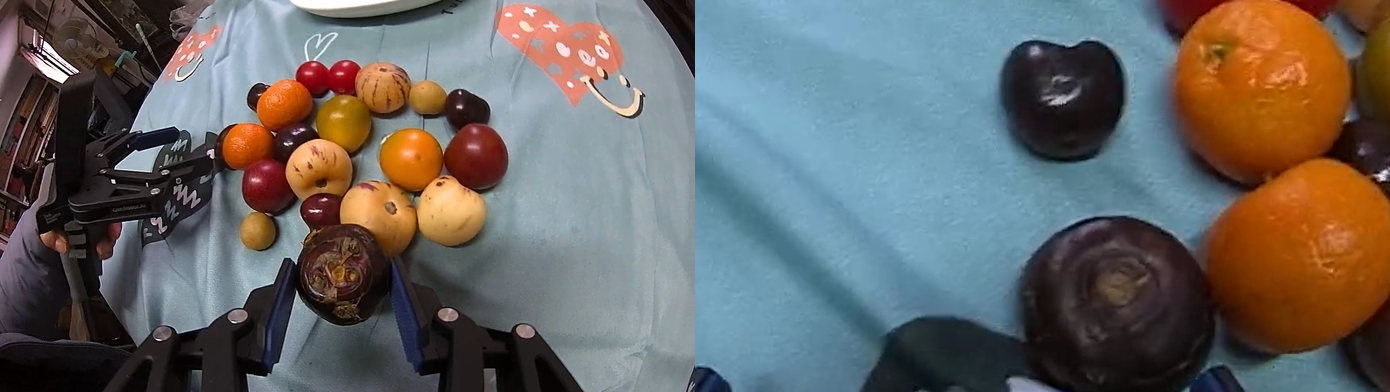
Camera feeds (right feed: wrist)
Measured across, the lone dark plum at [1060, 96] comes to 3cm.
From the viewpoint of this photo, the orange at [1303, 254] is 11cm away.
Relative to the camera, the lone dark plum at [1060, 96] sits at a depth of 15cm.
